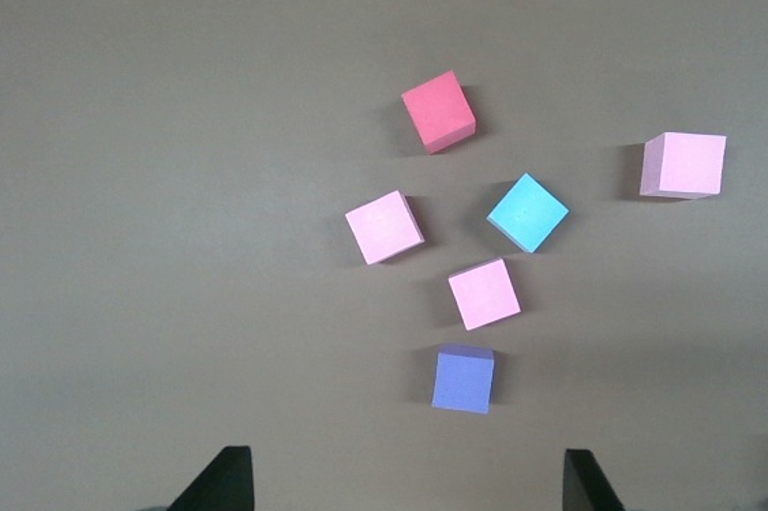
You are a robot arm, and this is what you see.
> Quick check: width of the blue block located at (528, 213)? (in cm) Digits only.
5.9
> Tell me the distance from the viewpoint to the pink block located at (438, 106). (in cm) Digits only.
55.3
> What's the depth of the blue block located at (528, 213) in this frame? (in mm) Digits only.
556
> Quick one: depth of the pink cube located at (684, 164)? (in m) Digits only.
0.543
